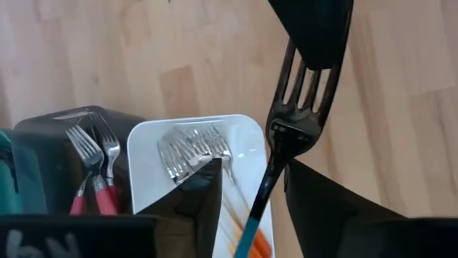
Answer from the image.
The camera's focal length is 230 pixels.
Q: Estimate the camera's range to the fork at (89, 151). Answer in inches. A rough figure will do.
A: Somewhere near 13 inches.
Q: How should I move, left or right, to get my gripper in line with the fork at (89, 151)?
A: For the fork at (89, 151), it's left.
